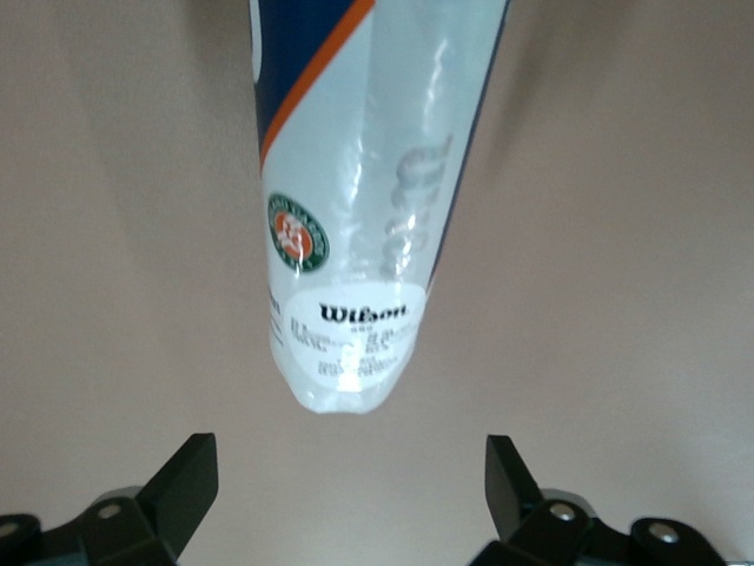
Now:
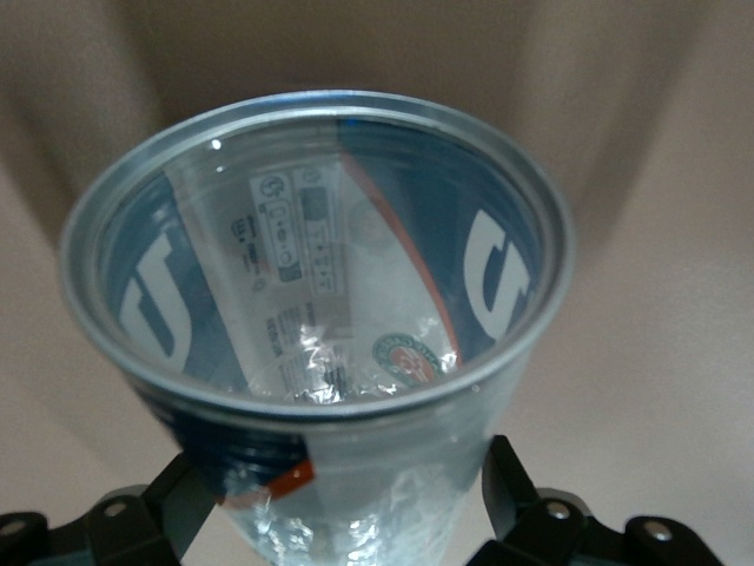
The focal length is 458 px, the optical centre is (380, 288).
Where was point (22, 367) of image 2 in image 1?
[102, 107]
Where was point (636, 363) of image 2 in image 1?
[586, 215]
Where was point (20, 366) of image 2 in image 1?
[101, 105]
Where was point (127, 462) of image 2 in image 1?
[152, 252]
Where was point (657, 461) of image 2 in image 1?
[600, 357]
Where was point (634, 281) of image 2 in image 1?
[587, 112]
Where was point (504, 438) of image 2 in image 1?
on the gripper
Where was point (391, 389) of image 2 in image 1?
hidden
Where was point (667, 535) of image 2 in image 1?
on the gripper
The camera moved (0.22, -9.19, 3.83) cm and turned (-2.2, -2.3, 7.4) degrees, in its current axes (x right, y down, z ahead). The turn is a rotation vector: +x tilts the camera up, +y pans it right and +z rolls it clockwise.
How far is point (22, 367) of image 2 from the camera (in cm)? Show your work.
Match in image 1: (102, 107)
Lens distortion: small
With the camera's turn undone = (102, 107) rotated by (2.2, 2.3, -7.4) degrees = (101, 127)
Shift in y = 127 - 367 = -240 px
Pixels from centre = 127 - 288 = -161 px
Depth = (focal length * move down - pixels from centre * move ahead) / shift = (458 * (-9.19) - (-161) * 3.83) / (-240) = (-4209.02 - (-616.63)) / (-240) = -3592.39 / (-240) = 15.0 cm
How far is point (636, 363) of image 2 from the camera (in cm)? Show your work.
Match in image 1: (586, 215)
Lens distortion: small
With the camera's turn undone = (586, 215) rotated by (2.2, 2.3, -7.4) degrees = (598, 167)
Shift in y = 167 - 363 = -196 px
Pixels from centre = 167 - 288 = -121 px
Depth = (focal length * move down - pixels from centre * move ahead) / shift = (458 * (-9.19) - (-121) * 3.83) / (-196) = (-4209.02 - (-463.43)) / (-196) = -3745.59 / (-196) = 19.1 cm
